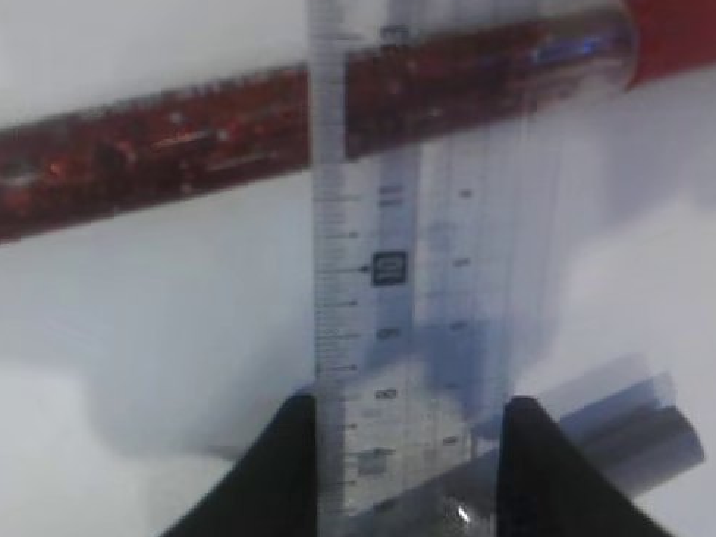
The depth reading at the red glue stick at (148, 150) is 9.5 cm.
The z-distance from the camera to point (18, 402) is 11.2 cm.
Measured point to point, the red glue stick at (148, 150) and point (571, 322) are 7.6 cm apart.
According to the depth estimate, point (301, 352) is 11.8 cm from the camera.
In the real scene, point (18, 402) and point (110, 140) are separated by 4.5 cm, point to point.
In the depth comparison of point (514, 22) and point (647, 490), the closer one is point (514, 22).
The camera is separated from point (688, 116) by 11.8 cm.
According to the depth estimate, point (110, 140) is 9.4 cm from the camera.
